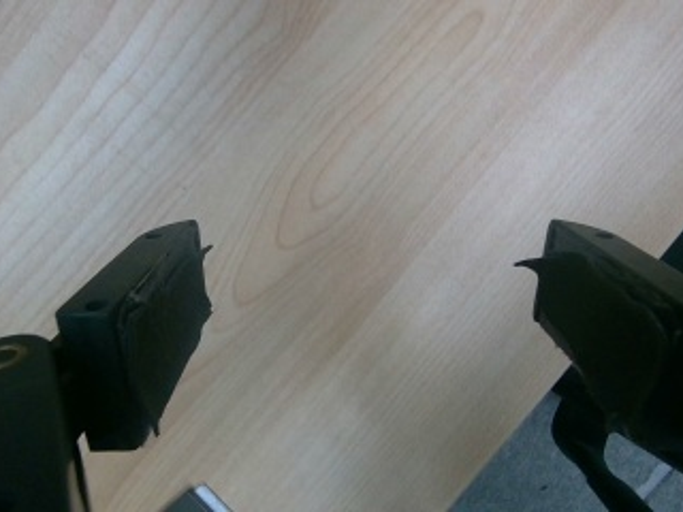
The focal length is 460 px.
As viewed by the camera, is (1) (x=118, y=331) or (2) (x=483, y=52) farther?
(2) (x=483, y=52)

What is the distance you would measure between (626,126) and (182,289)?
0.197m

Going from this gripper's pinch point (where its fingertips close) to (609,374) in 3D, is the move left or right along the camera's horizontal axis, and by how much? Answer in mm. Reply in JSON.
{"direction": "right", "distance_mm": 38}

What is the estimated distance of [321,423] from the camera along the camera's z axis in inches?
7.93

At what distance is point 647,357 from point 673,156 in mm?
171

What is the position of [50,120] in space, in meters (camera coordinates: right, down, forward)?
(-0.119, -0.055, 0.186)

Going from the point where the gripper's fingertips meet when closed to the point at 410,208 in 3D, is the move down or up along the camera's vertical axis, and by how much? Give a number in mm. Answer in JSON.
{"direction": "up", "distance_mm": 22}

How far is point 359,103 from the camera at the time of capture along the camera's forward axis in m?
0.191

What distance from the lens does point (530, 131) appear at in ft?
0.643

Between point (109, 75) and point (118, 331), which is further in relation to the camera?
point (109, 75)

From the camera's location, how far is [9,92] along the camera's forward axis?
0.185 metres

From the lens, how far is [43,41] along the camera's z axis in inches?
7.23

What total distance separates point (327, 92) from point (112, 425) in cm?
15.4

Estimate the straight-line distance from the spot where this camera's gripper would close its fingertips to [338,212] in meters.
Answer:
0.086

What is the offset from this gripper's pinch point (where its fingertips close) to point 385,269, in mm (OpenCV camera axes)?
(10, 4, 86)

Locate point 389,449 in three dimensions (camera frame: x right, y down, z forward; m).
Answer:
(0.021, 0.085, 0.204)

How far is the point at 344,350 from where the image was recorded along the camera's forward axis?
0.199 metres

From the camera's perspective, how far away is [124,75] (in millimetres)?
186

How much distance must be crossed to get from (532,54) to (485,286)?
0.100m

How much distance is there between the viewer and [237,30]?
7.36 inches

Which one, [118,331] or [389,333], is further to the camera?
[389,333]

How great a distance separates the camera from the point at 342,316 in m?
0.198

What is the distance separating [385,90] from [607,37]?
0.097m

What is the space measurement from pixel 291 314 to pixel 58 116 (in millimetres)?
125

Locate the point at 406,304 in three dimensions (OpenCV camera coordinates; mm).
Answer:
(28, 21, 199)
